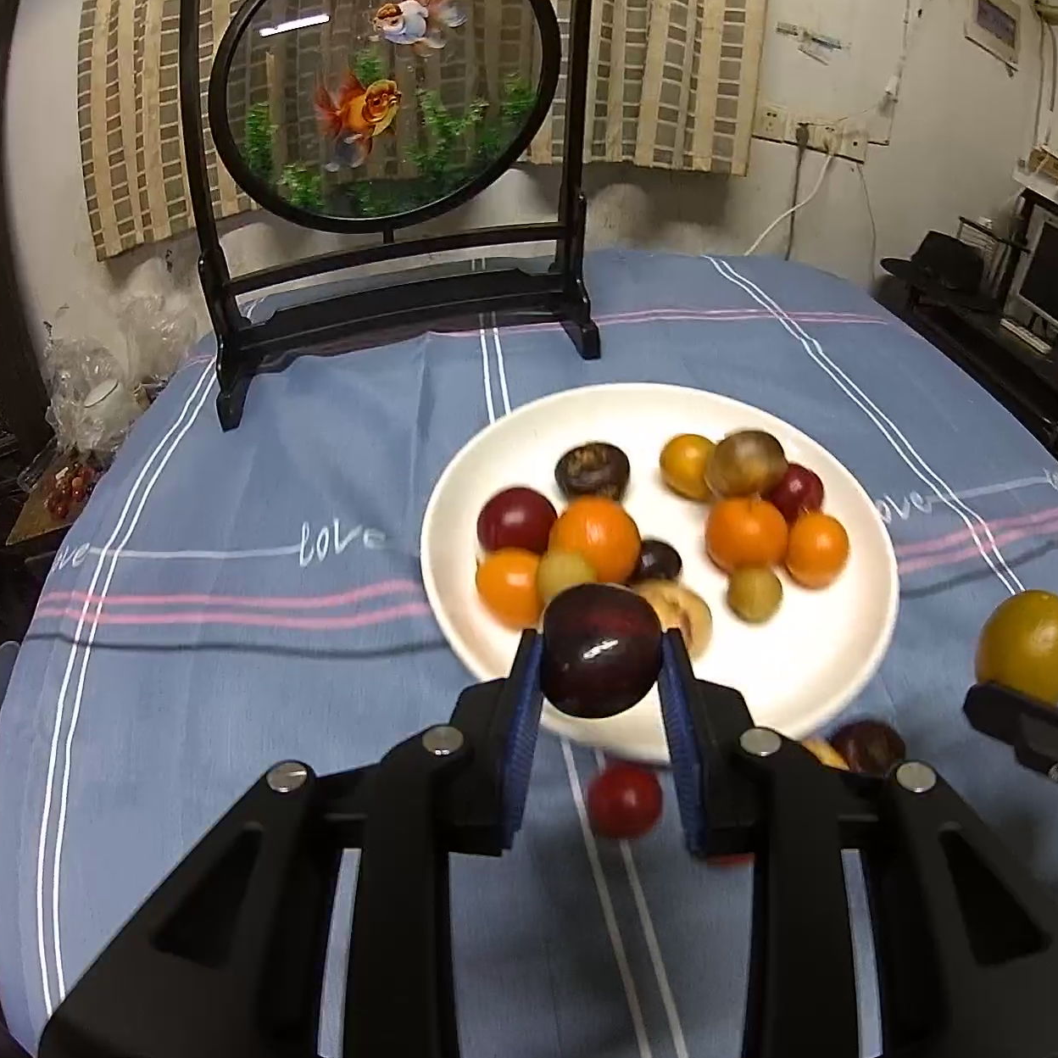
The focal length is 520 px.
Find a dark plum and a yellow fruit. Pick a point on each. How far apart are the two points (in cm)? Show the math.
Dark plum: pixel (600, 636), depth ≈ 10.8 cm
Yellow fruit: pixel (1029, 651), depth ≈ 10.7 cm
Offset across the image ≈ 12.3 cm
Depth offset = 10.8 − 10.7 = 0.1 cm
Distance = √(offset across the image² + depth offset²) = √(12.3² + 0.1²) = 12.3 cm
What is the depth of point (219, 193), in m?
0.712
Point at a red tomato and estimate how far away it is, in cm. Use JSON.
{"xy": [624, 800], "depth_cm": 17.6}
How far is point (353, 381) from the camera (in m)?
0.401
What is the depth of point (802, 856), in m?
0.053
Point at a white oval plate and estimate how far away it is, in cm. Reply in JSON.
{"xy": [799, 666], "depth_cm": 24.0}
